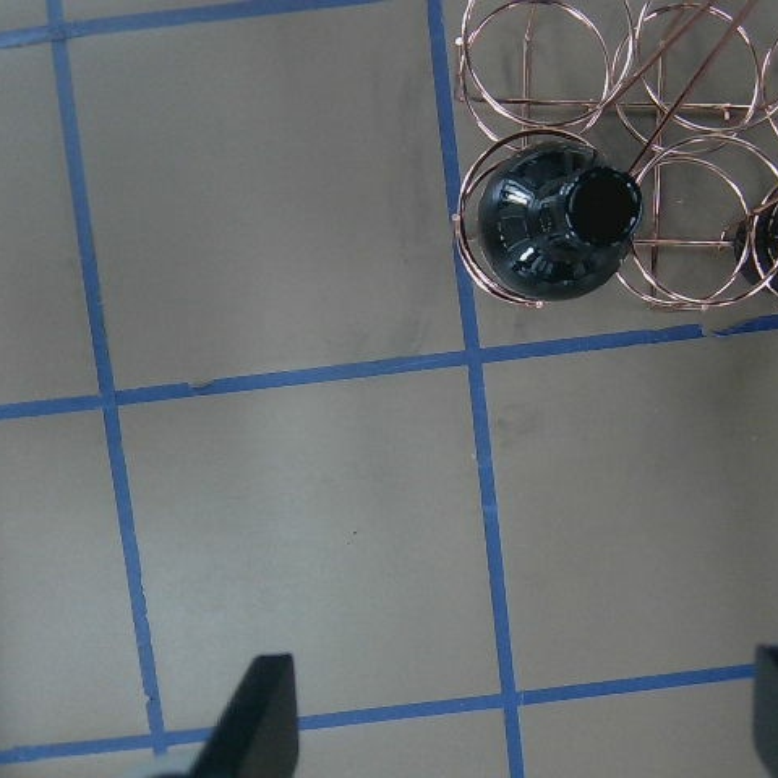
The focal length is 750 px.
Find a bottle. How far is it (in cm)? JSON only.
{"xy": [559, 214], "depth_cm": 28.3}
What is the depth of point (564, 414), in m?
0.509
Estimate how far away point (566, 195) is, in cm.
26.7
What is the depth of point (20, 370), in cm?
50.2
